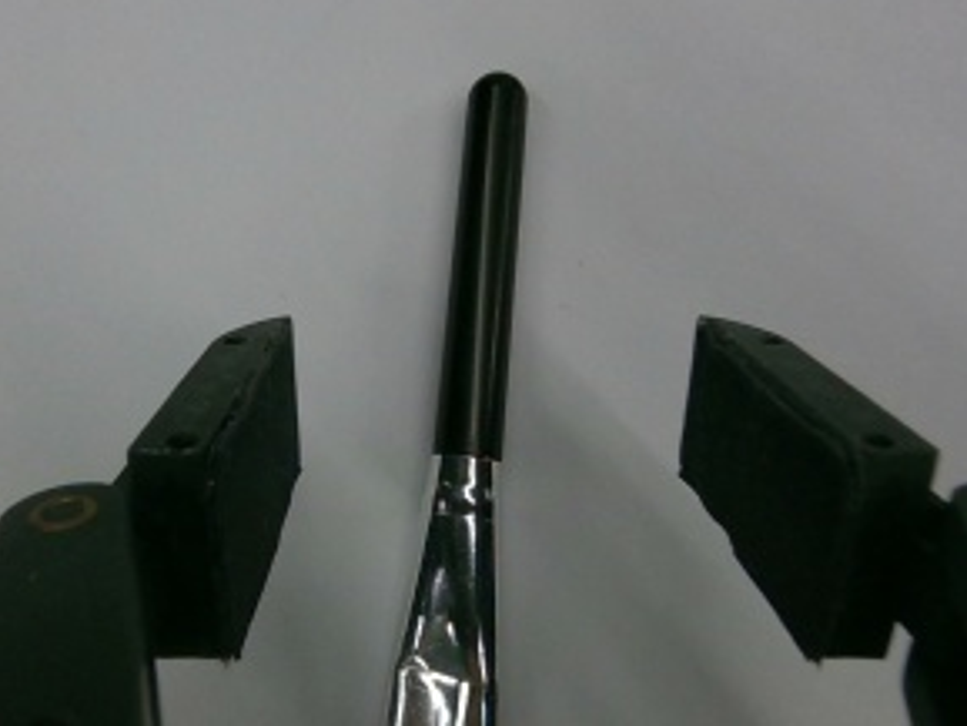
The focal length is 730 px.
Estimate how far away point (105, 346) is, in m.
0.13
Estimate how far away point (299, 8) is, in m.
0.15
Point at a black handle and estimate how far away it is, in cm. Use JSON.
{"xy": [486, 209], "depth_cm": 13.3}
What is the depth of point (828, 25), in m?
0.16
